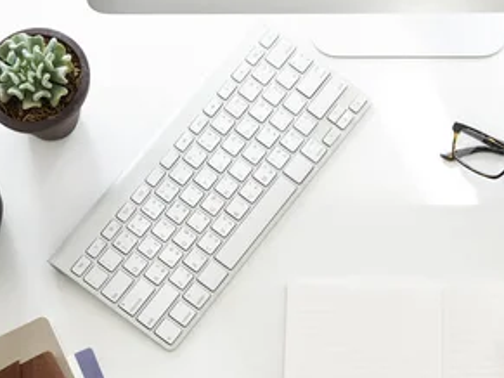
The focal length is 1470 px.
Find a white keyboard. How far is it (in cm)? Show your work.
Pixel: (212, 188)
Edge pixels: (104, 302), (323, 66)
Span in the image = sqrt((323 - 104)^2 + (302 - 66)^2) = 322 px
Real span: about 28.5 cm
Distance from the camera = focal length * real span / span in the image = 1470 * 28.5 / 322 = 130.1 cm
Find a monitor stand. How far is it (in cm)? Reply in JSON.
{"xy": [409, 37], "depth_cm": 136.0}
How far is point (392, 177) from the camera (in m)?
1.324
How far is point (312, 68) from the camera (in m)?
1.334
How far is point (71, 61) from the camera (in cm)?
126.8
